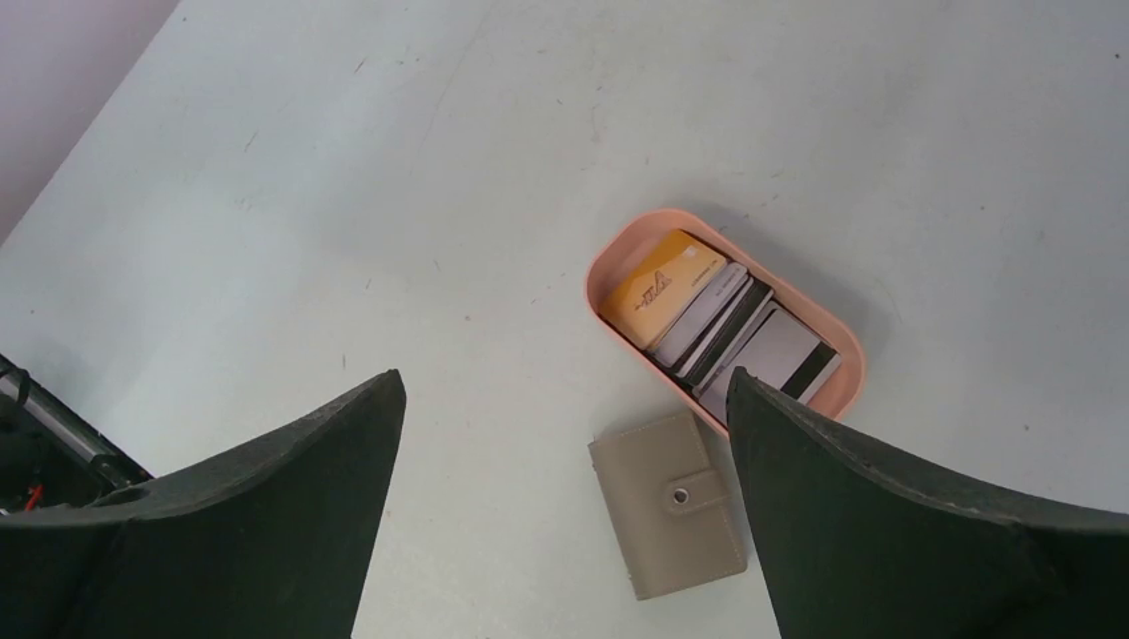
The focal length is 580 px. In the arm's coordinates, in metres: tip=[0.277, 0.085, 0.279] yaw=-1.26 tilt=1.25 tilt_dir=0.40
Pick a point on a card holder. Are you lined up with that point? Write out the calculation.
Card holder: pixel (665, 486)
Where the gripper would land, going straight down: (658, 468)
Error right in the image ~ 0.004 m
Error up in the image ~ -0.012 m
Image right, in the arm's axes = (cos(yaw), sin(yaw)) = (cos(-1.26), sin(-1.26)) = (0.306, -0.952)
Image up, in the arm's axes = (-sin(yaw), cos(yaw)) = (0.952, 0.306)
Move = error right * image right + error up * image up = 0.004 * (0.306, -0.952) + (-0.012) * (0.952, 0.306) = (-0.010, -0.007) m
New position = tip + move = (0.277, 0.085) + (-0.010, -0.007) = (0.267, 0.078) m
Length of the move = sqrt((-0.010)**2 + (-0.007)**2) = 0.012 m
Lined up (within 0.02 m)? 0.012 < 0.02, so yes
